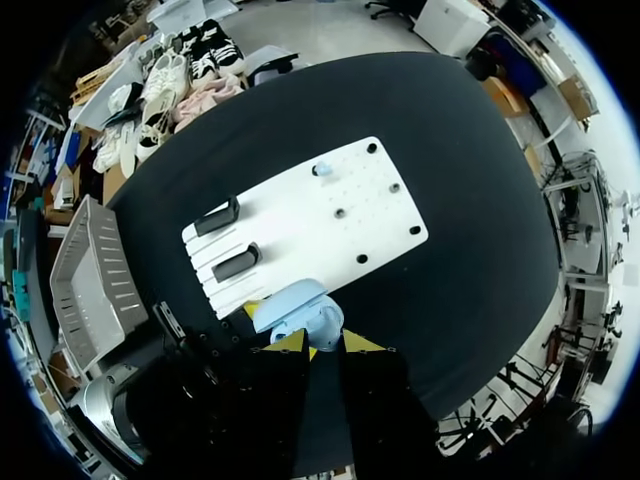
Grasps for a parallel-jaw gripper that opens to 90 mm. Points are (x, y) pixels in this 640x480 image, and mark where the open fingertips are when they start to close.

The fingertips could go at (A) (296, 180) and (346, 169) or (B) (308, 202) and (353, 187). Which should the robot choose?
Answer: A

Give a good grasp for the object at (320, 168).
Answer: [[306, 172], [337, 175]]

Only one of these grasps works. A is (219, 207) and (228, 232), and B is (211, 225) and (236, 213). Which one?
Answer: A

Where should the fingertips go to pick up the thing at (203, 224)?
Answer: [[216, 205], [230, 235]]

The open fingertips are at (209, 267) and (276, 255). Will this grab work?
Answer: Yes

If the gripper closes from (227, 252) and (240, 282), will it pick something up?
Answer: Yes

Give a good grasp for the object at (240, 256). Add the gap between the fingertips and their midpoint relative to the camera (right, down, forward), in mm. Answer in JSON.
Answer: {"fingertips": [[234, 247], [250, 279]], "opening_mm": 43, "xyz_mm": [-98, 14, 238]}

